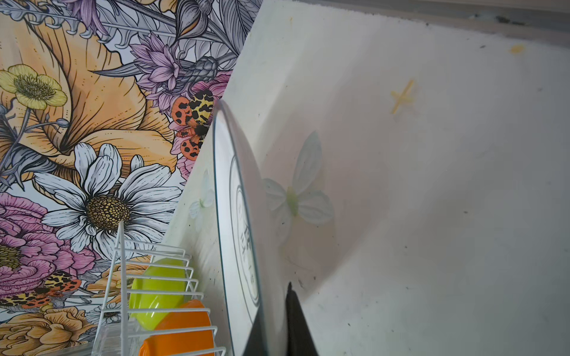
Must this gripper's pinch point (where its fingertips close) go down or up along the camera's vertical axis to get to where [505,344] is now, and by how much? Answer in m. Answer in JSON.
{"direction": "down", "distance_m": 0.017}

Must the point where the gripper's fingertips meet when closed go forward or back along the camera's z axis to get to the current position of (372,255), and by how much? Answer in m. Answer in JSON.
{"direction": "forward", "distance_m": 0.045}

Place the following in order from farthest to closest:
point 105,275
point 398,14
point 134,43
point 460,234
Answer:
point 105,275
point 134,43
point 398,14
point 460,234

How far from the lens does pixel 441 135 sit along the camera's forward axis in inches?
4.83

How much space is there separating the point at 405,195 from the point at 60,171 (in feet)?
1.791

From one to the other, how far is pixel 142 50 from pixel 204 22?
10.9 centimetres

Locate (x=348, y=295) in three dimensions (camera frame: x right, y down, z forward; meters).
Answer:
(0.051, 0.074, 0.147)

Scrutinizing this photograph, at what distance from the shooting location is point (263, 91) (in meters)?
0.286

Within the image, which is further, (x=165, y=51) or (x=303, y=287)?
(x=165, y=51)

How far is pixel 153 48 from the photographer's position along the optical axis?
32.5cm

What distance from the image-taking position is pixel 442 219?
4.54 inches

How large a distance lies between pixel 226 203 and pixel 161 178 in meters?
0.377

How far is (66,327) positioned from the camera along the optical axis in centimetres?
62.6

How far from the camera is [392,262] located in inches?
5.11

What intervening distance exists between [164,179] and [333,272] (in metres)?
0.449

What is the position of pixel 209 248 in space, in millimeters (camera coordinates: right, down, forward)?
(-115, 93, 331)

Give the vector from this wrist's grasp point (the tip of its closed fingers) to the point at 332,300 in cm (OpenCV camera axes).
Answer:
(4.2, 3.2, 6.1)

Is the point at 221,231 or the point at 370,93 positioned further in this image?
the point at 221,231

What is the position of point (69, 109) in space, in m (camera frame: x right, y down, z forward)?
(-0.339, -0.121, 0.324)

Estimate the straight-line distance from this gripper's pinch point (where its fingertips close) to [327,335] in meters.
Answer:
0.091

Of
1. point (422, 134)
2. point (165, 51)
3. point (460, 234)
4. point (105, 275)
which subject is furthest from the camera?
point (105, 275)

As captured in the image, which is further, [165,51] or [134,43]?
[165,51]

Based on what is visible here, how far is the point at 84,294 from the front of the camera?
57.6 centimetres

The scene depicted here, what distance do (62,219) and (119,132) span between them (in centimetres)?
23.1

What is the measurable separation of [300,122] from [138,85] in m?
0.312

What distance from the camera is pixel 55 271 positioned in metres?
0.490

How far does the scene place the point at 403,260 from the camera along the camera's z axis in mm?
126
